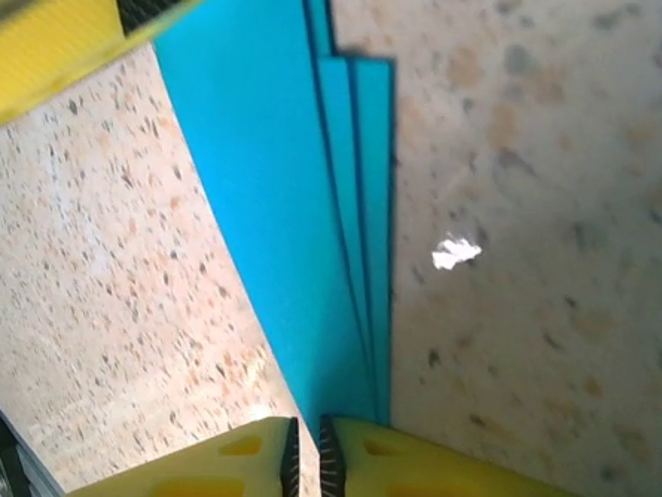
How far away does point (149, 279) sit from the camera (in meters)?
0.127

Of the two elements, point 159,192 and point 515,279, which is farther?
point 159,192

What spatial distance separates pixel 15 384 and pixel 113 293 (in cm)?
17.0

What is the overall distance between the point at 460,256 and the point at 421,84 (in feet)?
0.065

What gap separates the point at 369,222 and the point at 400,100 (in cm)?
1.6

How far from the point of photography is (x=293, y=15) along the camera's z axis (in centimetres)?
6.9

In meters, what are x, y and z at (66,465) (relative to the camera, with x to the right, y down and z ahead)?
(-0.116, 0.095, 0.252)

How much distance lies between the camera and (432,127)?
6.4 cm

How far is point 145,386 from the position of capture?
0.151 m

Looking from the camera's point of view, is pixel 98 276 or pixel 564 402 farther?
pixel 98 276

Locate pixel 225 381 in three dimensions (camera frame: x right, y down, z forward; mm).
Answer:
(-21, 27, 118)

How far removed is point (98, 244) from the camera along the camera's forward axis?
142mm

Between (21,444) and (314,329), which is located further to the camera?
(21,444)

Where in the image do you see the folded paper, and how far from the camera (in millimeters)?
(272, 164), 82 millimeters

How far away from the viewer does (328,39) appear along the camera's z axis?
0.068 metres

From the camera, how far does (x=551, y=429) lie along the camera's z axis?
6.6cm

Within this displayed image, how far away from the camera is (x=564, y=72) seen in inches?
2.05

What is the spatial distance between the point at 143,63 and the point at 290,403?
0.066 metres
